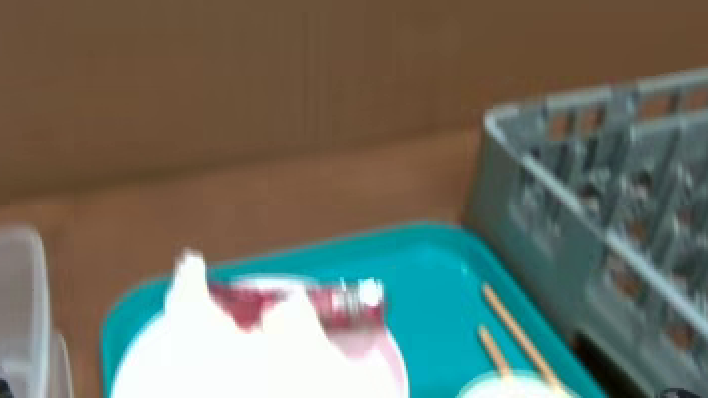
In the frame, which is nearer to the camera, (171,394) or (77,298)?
(171,394)

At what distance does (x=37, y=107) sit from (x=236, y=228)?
20.5 centimetres

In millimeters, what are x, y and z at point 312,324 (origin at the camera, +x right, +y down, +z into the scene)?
(-27, 82, 427)

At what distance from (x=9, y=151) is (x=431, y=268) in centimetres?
39.2

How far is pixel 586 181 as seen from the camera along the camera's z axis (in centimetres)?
61.7

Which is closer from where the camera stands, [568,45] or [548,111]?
[548,111]

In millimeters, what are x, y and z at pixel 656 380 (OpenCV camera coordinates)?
(184, 111, 404)

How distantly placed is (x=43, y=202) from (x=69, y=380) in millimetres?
227

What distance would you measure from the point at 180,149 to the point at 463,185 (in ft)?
0.92

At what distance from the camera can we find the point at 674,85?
599mm

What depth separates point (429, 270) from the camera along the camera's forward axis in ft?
1.78

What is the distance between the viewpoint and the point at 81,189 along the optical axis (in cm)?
62.1

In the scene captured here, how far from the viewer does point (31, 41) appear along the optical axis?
1.740 ft

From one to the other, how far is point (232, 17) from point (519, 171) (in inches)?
11.05

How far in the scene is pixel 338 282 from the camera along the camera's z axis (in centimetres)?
52.6

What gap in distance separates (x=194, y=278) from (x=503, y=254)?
0.25 meters

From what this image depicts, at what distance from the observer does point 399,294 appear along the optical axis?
1.697ft

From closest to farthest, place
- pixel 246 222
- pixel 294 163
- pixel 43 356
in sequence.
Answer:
pixel 43 356 → pixel 246 222 → pixel 294 163

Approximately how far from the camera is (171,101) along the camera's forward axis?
59.9cm

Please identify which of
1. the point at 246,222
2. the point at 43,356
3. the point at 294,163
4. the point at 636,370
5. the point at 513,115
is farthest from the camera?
the point at 294,163

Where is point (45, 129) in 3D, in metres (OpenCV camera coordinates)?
(-0.279, -0.063, 0.578)

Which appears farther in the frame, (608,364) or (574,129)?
(574,129)

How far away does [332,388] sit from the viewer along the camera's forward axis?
436 mm
